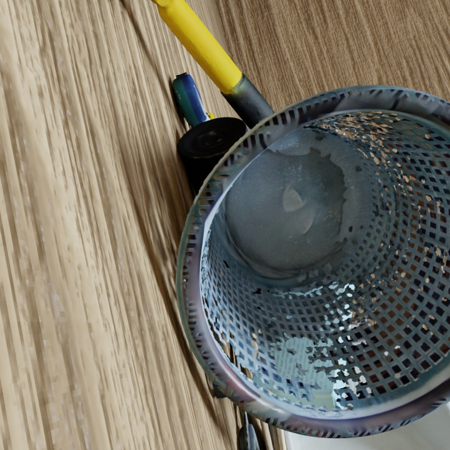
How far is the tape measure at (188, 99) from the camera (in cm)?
61.6
